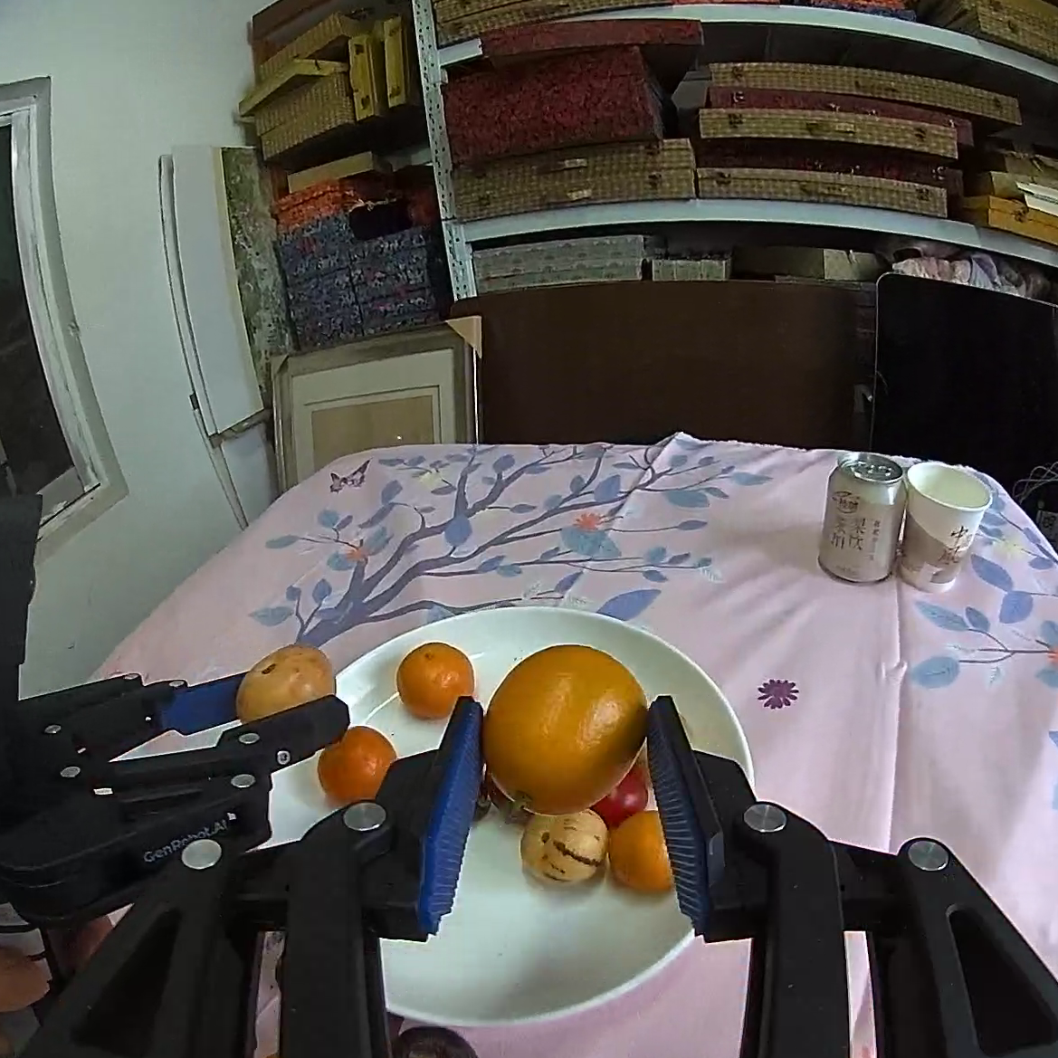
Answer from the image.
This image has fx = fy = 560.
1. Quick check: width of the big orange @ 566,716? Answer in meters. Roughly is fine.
0.03 meters or so.
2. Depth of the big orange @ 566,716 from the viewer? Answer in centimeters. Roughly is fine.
I'd estimate 12 centimeters.
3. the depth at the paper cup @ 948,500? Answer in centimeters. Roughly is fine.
It's about 35 centimeters away.
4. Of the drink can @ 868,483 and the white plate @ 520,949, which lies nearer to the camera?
The white plate is closer to the camera.
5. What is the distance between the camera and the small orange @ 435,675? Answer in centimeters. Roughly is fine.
Approximately 31 centimeters.
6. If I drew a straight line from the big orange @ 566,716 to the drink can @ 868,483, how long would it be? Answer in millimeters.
approx 342 millimeters
